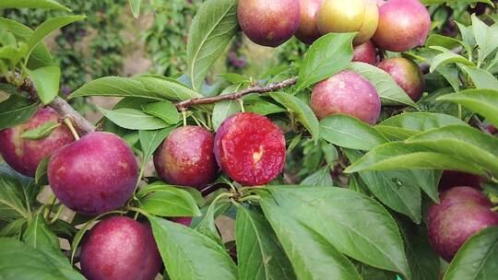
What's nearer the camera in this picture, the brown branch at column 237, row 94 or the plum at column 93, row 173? I'd say the plum.
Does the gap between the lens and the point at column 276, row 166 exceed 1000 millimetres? No
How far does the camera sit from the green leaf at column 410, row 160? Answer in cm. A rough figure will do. Estimated at 38 centimetres.
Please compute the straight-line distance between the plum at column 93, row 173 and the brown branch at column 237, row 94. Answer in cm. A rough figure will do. Around 11 centimetres.
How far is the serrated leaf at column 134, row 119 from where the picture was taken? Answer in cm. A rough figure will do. Maybe 46 centimetres.
